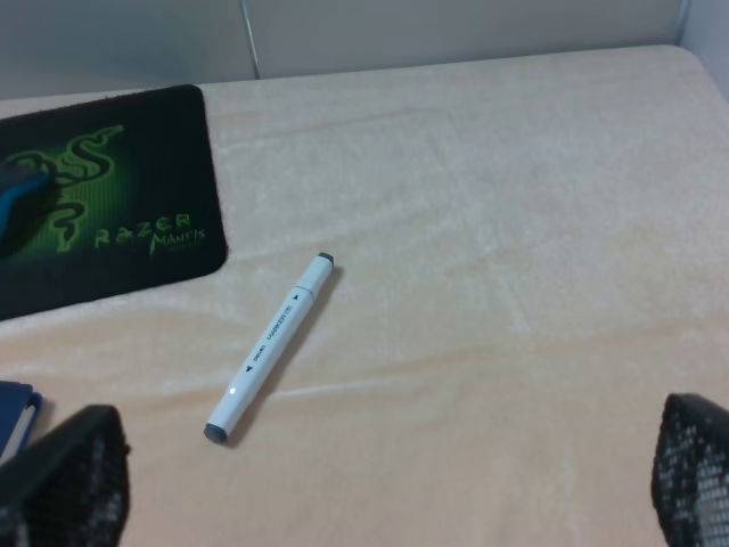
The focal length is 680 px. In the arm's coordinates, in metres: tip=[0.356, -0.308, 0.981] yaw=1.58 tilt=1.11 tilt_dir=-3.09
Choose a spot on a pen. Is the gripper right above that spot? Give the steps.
Pen: at (242, 390)
Where the gripper would land: below the image
Error right in the image ≈ -0.096 m
Error up in the image ≈ 0.163 m
Image right, in the arm's axes = (cos(yaw), sin(yaw)) = (cos(1.58), sin(1.58)) = (-0.009, 1.000)
Image up, in the arm's axes = (-sin(yaw), cos(yaw)) = (-1.000, -0.009)
Move = error right × image right + error up × image up = -0.096 × (-0.009, 1.000) + 0.163 × (-1.000, -0.009) = (-0.162, -0.097) m
Goal = tip + move = (0.356, -0.308) + (-0.162, -0.097) = (0.194, -0.405) m
Length of the move = √((-0.162)² + (-0.097)²) = 0.189 m
Lined up (within 0.02 m)? 0.189 ≥ 0.02, so no
